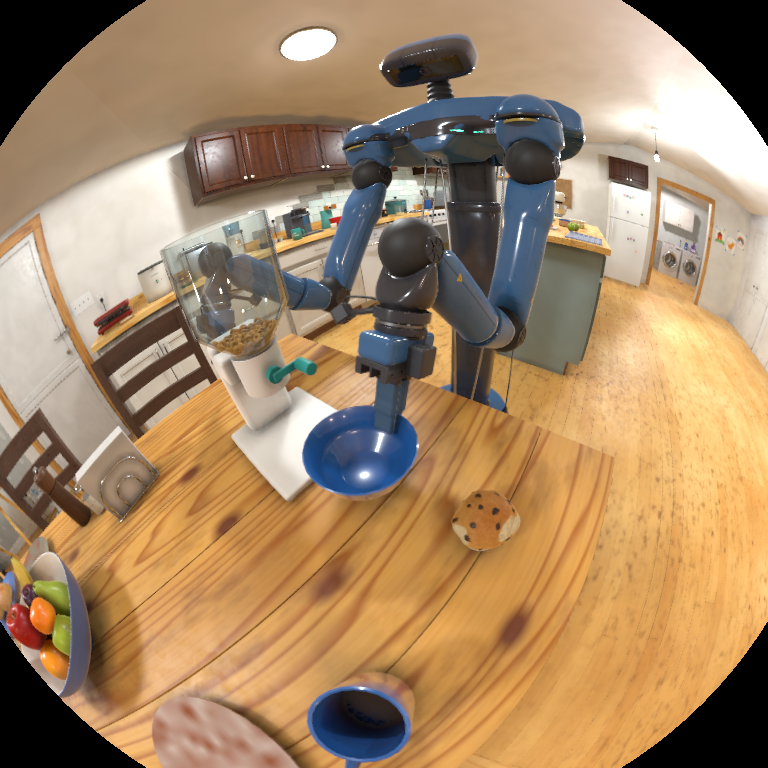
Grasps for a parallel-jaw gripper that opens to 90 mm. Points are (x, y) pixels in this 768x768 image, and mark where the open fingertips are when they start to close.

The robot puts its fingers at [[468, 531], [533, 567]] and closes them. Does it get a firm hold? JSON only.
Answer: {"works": false, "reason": "finger_hits_object"}

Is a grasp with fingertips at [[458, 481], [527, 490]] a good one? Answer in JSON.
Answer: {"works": false, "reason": "misses"}

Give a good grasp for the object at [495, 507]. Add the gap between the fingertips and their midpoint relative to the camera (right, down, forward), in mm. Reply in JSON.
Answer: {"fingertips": [[449, 509], [520, 538]], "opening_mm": 90, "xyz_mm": [112, 156, 260]}

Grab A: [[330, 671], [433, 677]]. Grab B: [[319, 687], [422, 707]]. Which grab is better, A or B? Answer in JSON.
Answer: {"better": "B", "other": "slips"}

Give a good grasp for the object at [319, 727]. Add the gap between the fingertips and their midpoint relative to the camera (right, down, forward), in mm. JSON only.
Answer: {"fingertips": [[339, 682], [415, 717]], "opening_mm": 90, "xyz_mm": [-8, 326, 139]}

